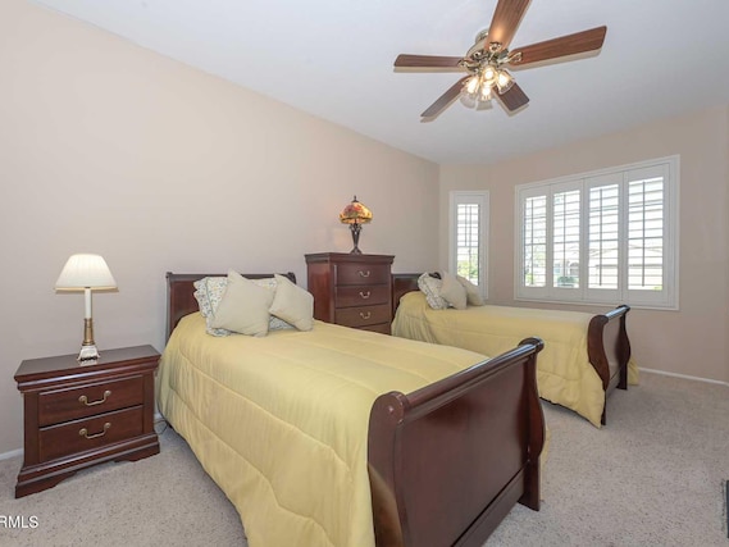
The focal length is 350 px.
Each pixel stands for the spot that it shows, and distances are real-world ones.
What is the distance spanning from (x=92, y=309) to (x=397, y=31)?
275 cm

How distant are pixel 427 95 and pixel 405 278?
200 cm

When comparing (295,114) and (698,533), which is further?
(295,114)

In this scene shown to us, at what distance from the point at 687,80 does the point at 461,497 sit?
380 centimetres

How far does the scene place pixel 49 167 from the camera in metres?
2.10

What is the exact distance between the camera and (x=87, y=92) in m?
2.24

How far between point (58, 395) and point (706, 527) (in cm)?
315

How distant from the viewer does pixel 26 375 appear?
5.42ft

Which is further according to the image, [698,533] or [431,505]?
[698,533]

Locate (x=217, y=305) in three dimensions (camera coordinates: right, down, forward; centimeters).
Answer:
(-96, 21, 224)

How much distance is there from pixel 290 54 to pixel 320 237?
64.0 inches

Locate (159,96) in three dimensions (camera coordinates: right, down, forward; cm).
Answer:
(-152, -131, 253)

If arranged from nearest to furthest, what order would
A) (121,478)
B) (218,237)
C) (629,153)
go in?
(121,478), (218,237), (629,153)

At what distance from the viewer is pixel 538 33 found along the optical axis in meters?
2.35

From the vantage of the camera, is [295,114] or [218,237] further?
[295,114]

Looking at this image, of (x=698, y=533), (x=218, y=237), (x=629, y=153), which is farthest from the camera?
(x=629, y=153)

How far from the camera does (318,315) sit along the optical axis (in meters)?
3.12

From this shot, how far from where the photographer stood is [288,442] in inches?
48.5

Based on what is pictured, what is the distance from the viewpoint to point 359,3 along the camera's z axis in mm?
2078

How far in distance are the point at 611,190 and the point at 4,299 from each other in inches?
217

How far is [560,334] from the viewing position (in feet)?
9.22

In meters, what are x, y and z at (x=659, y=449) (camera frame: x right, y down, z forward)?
(1.86, 1.11, 2.26)

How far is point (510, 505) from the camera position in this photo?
153cm
